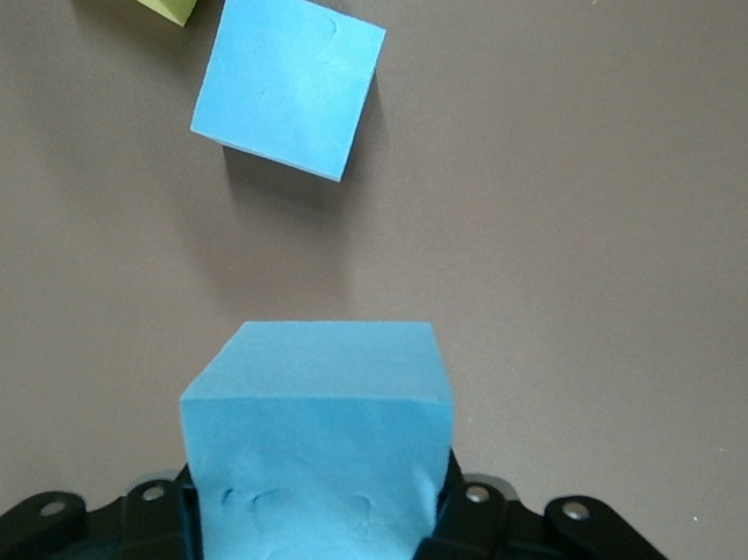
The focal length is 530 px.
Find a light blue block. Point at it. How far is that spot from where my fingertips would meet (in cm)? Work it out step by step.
Where the fingertips would meet: pixel (329, 464), depth ≈ 16.4 cm
Light blue block: pixel (293, 63), depth ≈ 19.8 cm
Forward = object depth - fingertip depth = 19.8 - 16.4 = 3.4 cm
Right of the fingertips ≈ -1.6 cm
Down from the fingertips ≈ -13.9 cm
Total distance = sqrt(forward^2 + right^2 + down^2) = sqrt(3.4^2 + (-1.6)^2 + (-13.9)^2) = 14.4 cm
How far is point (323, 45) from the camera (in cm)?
19.8
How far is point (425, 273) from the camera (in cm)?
27.2
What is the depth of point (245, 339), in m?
0.150
